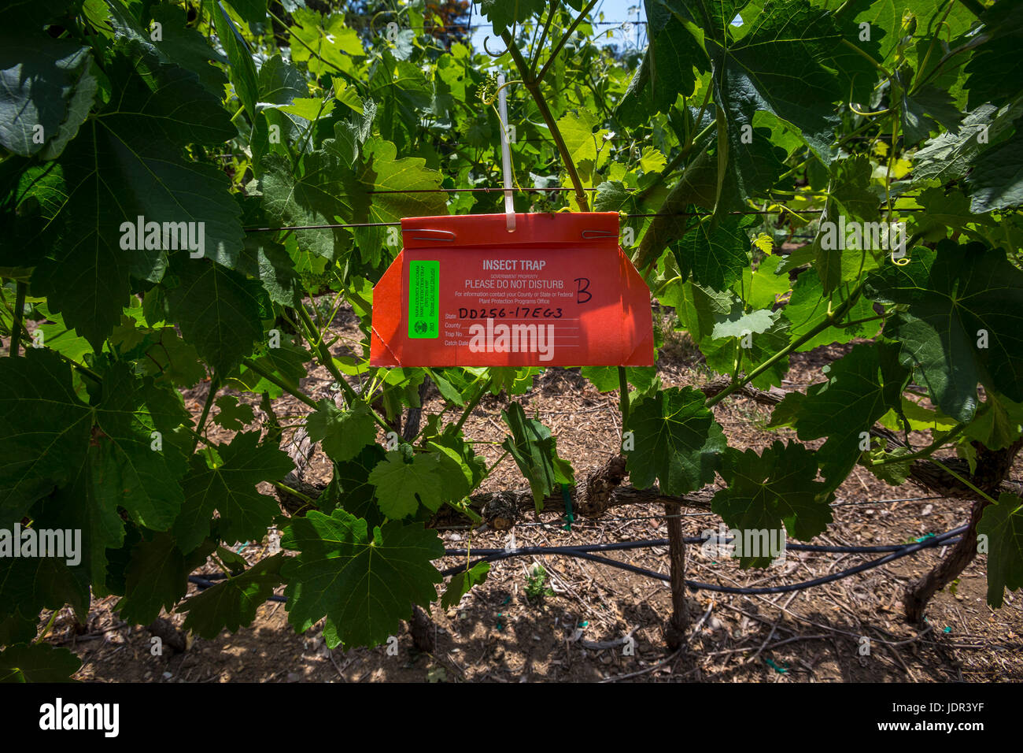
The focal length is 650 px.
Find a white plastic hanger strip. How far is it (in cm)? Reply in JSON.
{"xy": [505, 150], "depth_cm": 45.0}
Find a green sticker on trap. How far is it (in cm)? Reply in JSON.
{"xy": [423, 298], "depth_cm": 45.0}
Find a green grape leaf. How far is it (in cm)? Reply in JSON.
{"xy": [131, 191], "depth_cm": 39.1}
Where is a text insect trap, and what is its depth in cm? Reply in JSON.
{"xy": [512, 294], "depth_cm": 44.7}
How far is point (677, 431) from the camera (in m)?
0.56
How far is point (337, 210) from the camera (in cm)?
48.9
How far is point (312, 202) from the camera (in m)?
0.48
